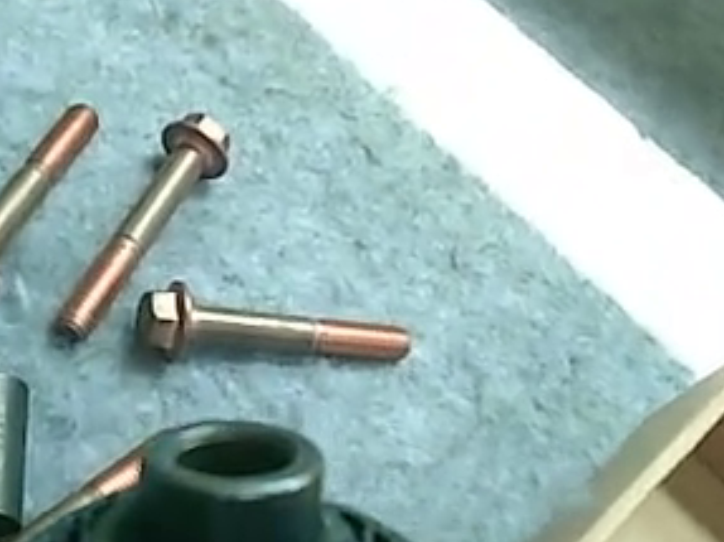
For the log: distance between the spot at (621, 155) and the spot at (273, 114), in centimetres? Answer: Around 12.8 centimetres
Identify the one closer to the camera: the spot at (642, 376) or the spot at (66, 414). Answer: The spot at (66, 414)
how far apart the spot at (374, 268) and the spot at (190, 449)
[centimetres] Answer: Around 21.1 centimetres
